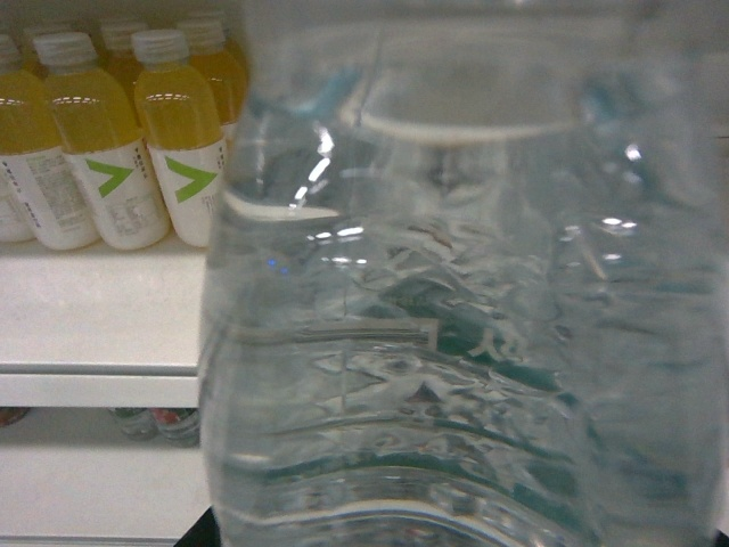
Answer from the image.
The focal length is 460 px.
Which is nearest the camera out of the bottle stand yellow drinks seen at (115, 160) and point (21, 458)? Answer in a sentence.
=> Of point (21, 458) and the bottle stand yellow drinks seen at (115, 160), the one nearer the lens is the bottle stand yellow drinks seen at (115, 160).
